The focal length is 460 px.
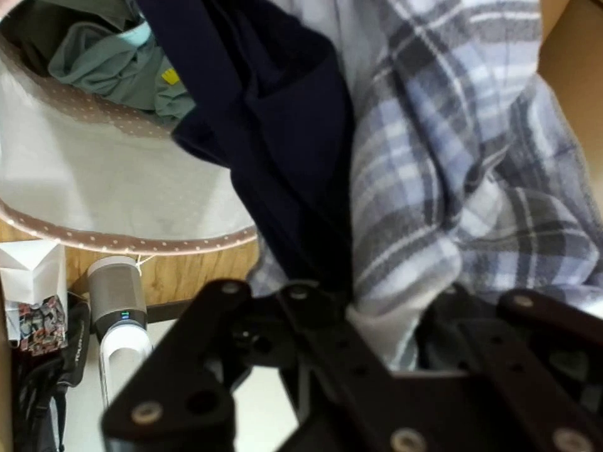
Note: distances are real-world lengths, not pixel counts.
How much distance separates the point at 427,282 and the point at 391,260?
0.037 ft

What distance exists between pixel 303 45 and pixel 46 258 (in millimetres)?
1926

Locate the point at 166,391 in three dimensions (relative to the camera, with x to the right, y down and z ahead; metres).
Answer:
(-0.026, 0.032, 0.089)

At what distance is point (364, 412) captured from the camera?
0.076 meters

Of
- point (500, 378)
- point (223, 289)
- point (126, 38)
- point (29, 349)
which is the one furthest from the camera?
point (29, 349)

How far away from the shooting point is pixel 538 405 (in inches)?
3.05

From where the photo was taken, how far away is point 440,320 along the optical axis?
0.394ft

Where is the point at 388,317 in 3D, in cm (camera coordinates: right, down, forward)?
(2.4, 2.5, 12.5)

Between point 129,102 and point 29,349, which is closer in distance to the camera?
point 129,102

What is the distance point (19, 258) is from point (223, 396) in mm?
1969

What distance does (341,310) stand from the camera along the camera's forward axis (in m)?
0.117

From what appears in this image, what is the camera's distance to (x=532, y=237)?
0.158 metres

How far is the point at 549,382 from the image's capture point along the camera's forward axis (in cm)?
8.5

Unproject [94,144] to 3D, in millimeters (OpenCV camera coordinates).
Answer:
(-268, -105, 593)

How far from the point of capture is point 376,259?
13.2 centimetres

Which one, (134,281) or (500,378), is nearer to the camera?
(500,378)

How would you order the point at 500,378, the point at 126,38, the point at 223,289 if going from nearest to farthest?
the point at 500,378, the point at 223,289, the point at 126,38

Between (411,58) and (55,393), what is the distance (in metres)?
2.060

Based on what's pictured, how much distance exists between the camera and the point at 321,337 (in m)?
0.102

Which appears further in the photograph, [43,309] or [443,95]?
[43,309]

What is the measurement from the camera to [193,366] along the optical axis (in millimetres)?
96

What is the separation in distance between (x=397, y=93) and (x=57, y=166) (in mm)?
510

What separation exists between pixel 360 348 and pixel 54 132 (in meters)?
0.571
